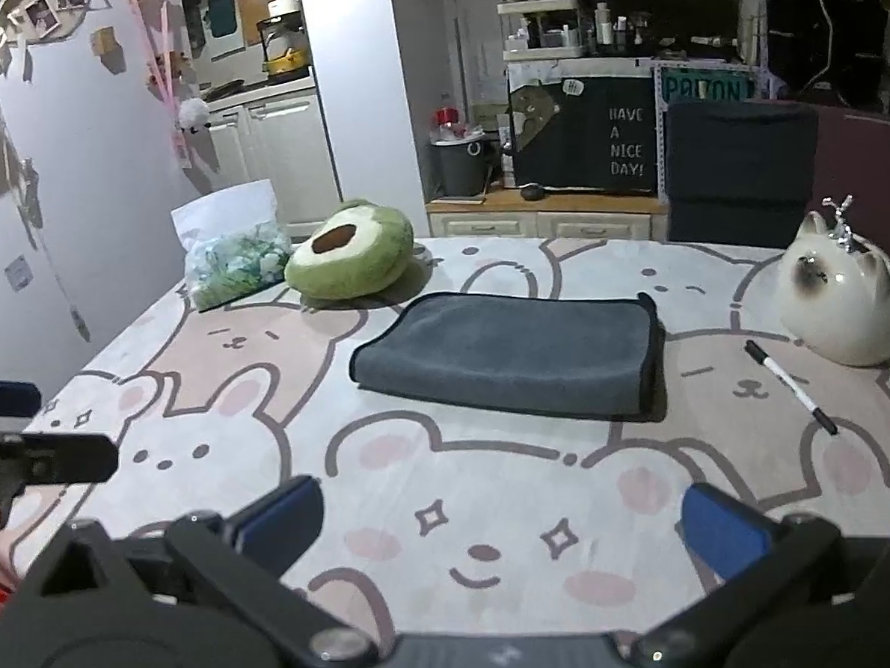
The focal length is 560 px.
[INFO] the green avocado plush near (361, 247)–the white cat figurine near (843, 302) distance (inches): 21.7
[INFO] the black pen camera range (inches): 20.9
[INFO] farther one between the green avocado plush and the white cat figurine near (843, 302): green avocado plush
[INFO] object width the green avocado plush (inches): 6.5
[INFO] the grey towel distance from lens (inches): 22.6
